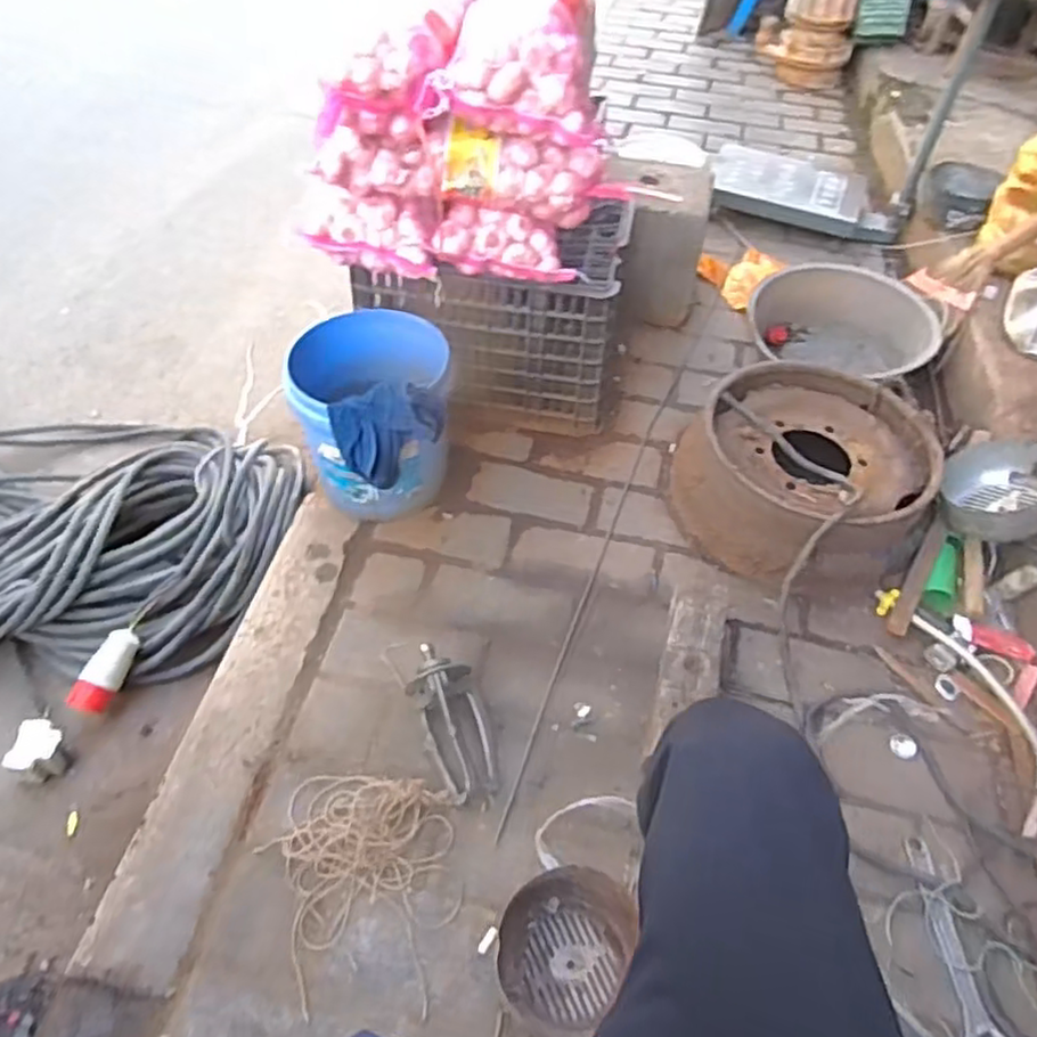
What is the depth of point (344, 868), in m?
0.92
